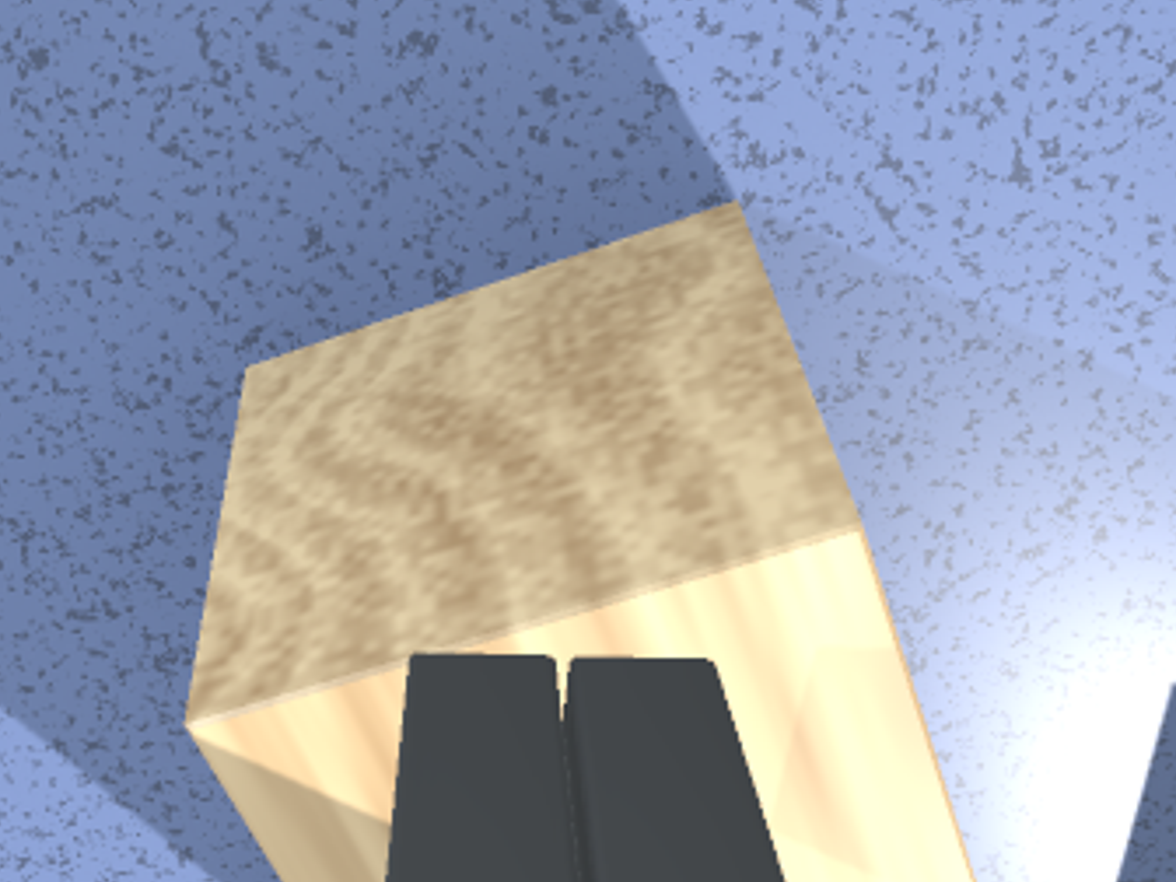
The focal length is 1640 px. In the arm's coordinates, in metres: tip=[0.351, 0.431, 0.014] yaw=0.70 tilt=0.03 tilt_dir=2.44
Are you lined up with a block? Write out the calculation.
Block: at (572, 530)
Spot straight below the gripper: (502, 250)
Offset right in the image ~ 0.004 m
Offset up in the image ~ -0.001 m
Image right, in the arm's axes = (cos(yaw), sin(yaw)) = (cos(0.70), sin(0.70)) = (0.765, 0.644)
Image up, in the arm's axes = (-sin(yaw), cos(yaw)) = (-0.644, 0.765)
Move = offset right * image right + offset up * image up = 0.004 * (0.765, 0.644) + (-0.001) * (-0.644, 0.765) = (0.004, 0.002) m
New position = tip + move = (0.351, 0.431) + (0.004, 0.002) = (0.355, 0.433) m
Distance to move = sqrt(0.004**2 + 0.002**2) = 0.004 m
Lined up (within 0.02 m)? 0.004 < 0.02, so yes
